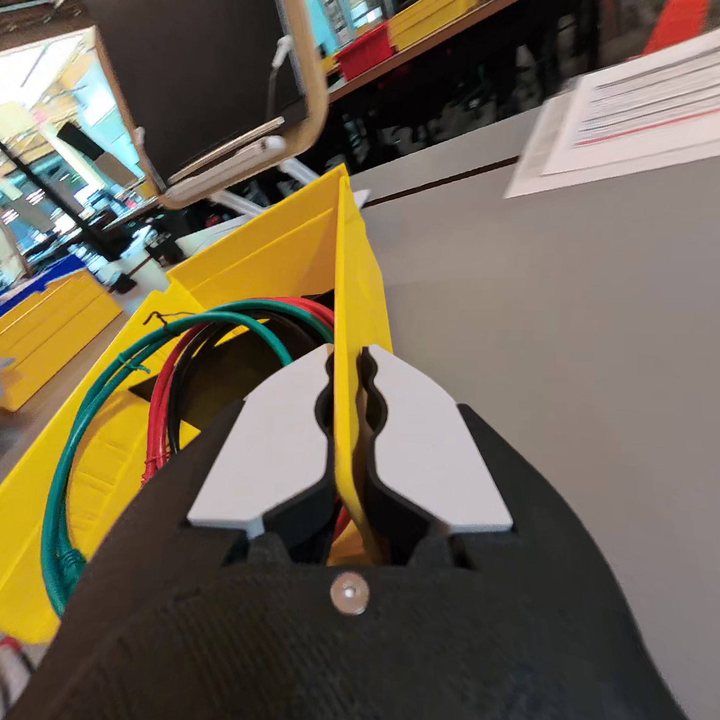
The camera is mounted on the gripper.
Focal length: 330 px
Question: Who is nearer to the camera, the surface at column 377, row 407 or the surface at column 325, row 143?
Answer: the surface at column 377, row 407

Question: How much distance separates the camera from the surface at column 496, row 0, in inches? A rough figure will do. Spell it out.
Answer: forty-five inches

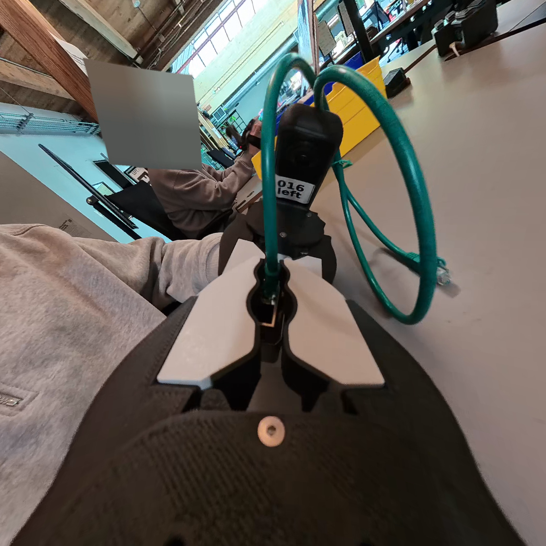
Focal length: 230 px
Question: Who is nearer to the camera, the surface at column 12, row 45 or the surface at column 91, row 165?
Answer: the surface at column 12, row 45

Question: How much distance separates the camera from the surface at column 455, row 254, in inches? A rough figure will do. Spell it out.
Answer: seven inches

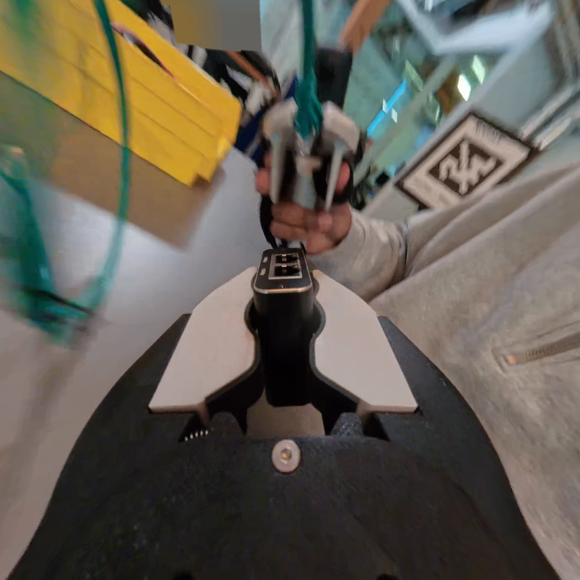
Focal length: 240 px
Question: Who is nearer to the camera, the surface at column 144, row 366 or the surface at column 252, row 535?
Answer: the surface at column 252, row 535

Question: How much distance separates the camera from the surface at column 72, row 6, in inches? A rough figure will do. Spell it out.
Answer: nine inches

